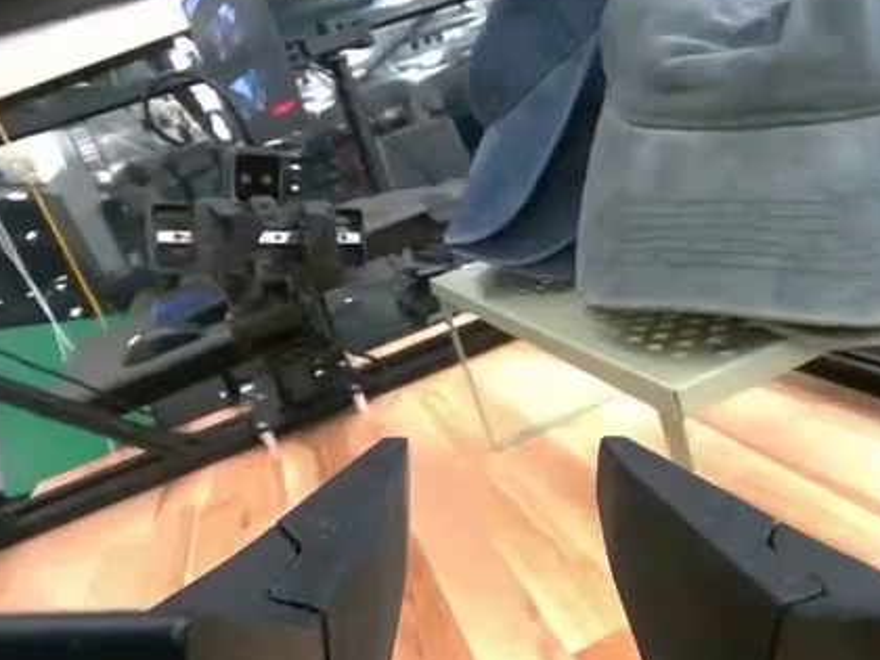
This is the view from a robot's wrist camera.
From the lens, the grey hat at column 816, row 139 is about 24.1 centimetres away.
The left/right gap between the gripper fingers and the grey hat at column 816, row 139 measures 12.0 centimetres to the right.
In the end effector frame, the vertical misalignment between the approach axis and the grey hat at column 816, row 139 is 4.0 centimetres up.
